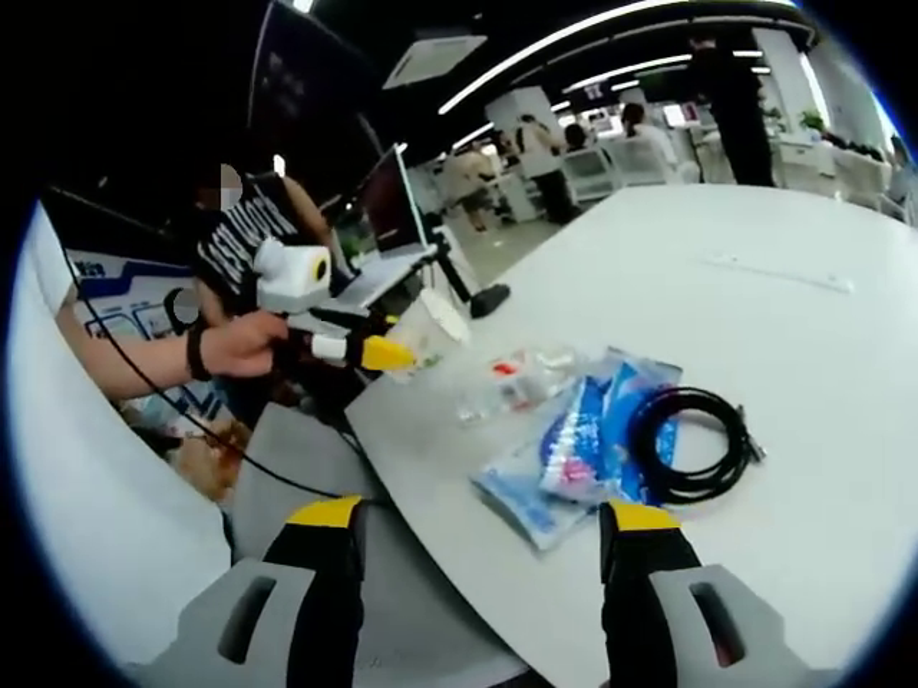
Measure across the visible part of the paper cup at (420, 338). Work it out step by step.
Physical size ≈ 5.7 cm
Opposite edges: (400, 318), (441, 360)
Size in the image = √((441 − 400)² + (360 − 318)²) = 59 px
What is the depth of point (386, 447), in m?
0.413
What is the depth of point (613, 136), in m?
2.368
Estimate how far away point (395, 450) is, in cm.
39.8
